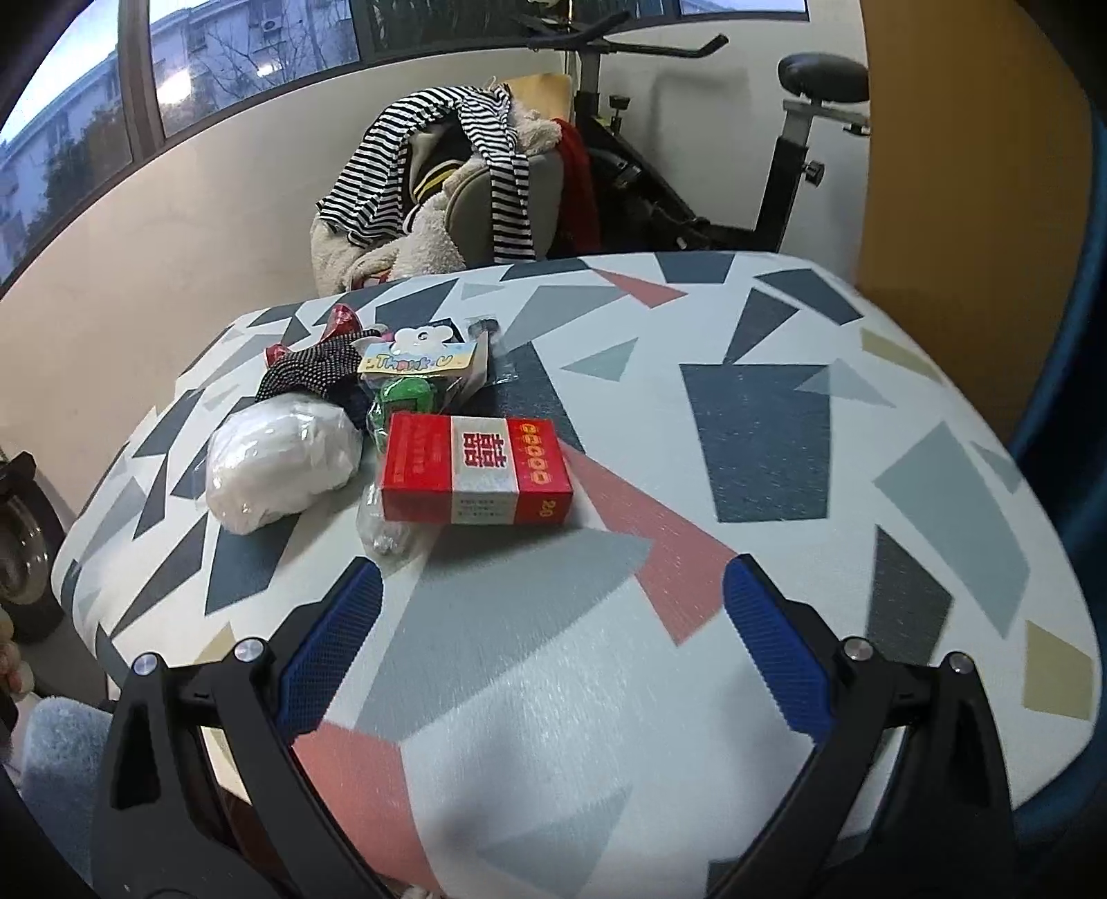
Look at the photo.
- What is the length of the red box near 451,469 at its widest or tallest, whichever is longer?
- Maybe 86 millimeters.
